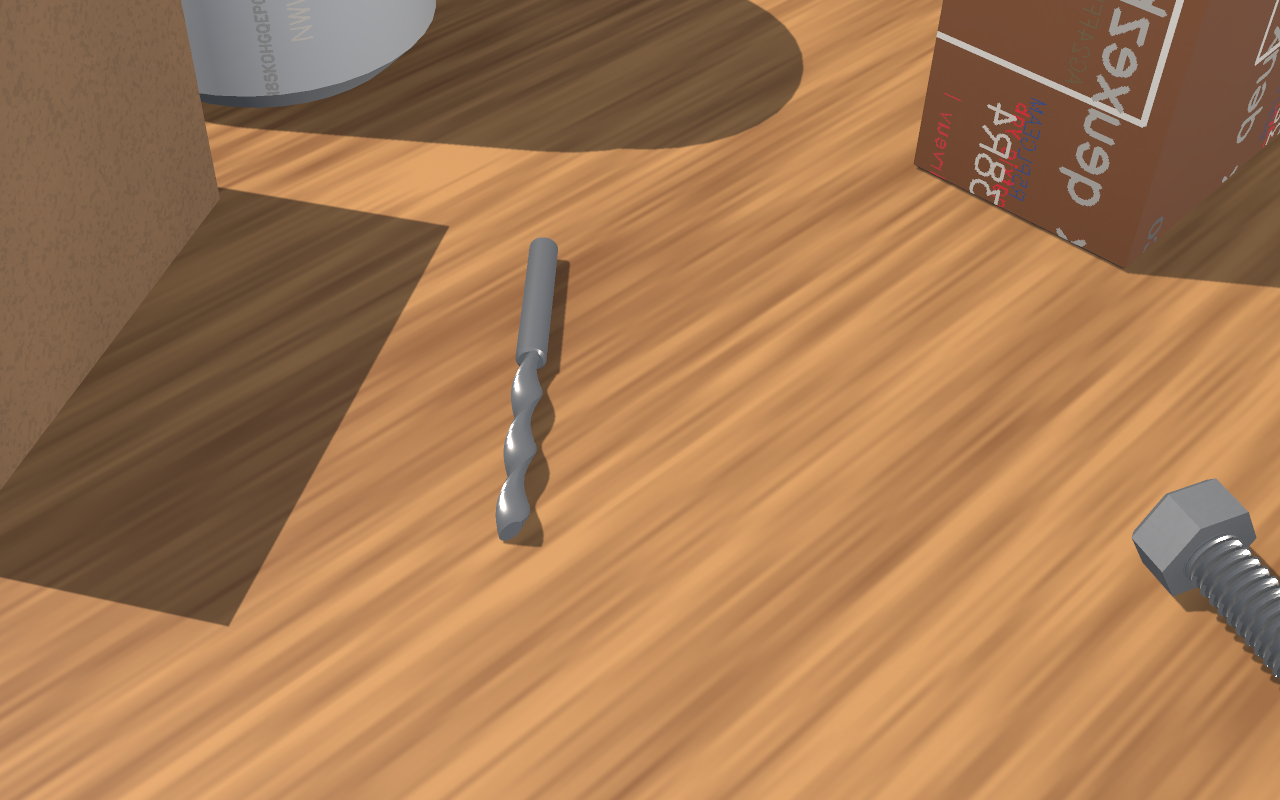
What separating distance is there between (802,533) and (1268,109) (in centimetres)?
12.0

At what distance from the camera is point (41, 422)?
20.2 cm

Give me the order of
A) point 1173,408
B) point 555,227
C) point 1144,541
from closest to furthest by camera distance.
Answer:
point 1144,541 < point 1173,408 < point 555,227

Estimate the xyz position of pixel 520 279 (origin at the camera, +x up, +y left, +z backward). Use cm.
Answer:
(1.8, 1.8, -23.1)

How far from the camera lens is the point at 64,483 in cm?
19.8

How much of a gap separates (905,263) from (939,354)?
21mm

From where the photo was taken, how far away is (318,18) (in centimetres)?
24.9

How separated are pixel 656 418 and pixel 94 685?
0.261 ft

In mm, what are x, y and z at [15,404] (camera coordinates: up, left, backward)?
(-1, 80, -195)

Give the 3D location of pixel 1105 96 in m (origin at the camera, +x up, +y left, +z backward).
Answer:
(0.044, -0.068, -0.223)

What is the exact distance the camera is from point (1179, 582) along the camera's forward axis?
0.614 feet

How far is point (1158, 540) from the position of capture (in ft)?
0.606

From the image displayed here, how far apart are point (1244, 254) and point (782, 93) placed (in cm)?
8.3

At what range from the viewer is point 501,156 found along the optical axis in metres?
0.254

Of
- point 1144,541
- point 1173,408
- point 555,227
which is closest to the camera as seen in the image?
point 1144,541

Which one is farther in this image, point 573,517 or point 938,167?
point 938,167

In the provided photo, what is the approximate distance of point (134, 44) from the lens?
208 millimetres

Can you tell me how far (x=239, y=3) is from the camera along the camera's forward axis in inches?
9.57

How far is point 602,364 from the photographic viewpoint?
8.56 inches

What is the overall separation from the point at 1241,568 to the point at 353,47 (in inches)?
6.37

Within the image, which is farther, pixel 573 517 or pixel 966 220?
pixel 966 220

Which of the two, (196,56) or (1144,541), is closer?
(1144,541)

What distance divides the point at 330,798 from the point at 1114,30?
14.8cm
